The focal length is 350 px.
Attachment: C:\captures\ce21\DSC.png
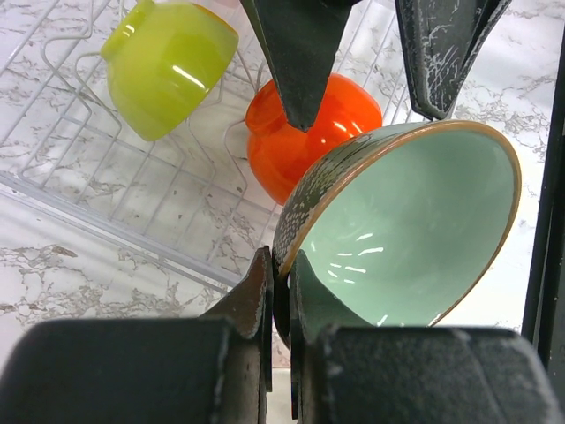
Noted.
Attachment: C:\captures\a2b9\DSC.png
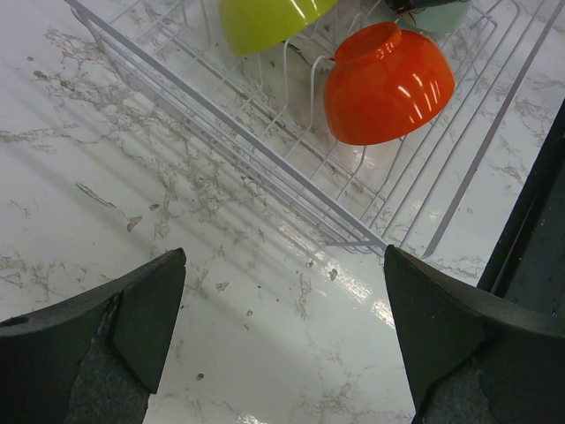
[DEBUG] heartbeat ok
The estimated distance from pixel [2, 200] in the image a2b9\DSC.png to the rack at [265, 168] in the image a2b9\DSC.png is 215 mm.
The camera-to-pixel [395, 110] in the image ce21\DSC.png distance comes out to 378 mm.
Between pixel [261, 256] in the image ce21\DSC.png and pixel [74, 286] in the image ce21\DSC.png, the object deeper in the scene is pixel [74, 286] in the image ce21\DSC.png.
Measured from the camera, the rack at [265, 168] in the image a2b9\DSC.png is 329 mm away.
